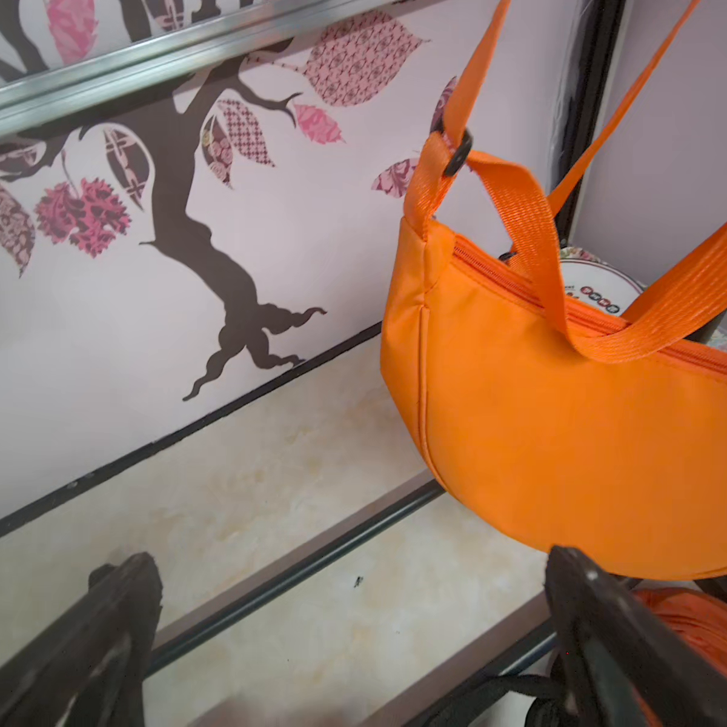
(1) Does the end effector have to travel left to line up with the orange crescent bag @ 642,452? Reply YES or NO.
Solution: NO
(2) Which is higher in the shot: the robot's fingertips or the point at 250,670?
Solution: the robot's fingertips
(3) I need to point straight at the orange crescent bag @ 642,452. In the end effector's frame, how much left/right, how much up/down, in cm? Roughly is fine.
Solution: 19 cm right, then 9 cm down
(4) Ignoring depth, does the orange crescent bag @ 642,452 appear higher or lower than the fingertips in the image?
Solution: higher
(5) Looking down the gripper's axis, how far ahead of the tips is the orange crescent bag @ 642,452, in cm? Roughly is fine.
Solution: 14 cm
